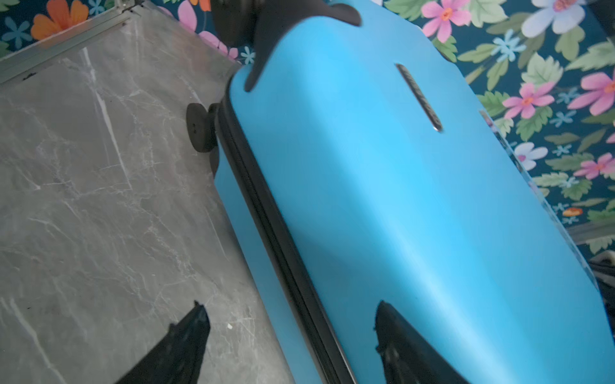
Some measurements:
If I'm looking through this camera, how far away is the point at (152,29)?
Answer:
36.0 cm.
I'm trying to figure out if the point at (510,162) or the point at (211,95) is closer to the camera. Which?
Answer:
The point at (510,162).
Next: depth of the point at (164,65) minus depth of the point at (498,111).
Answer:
-9.8 cm.
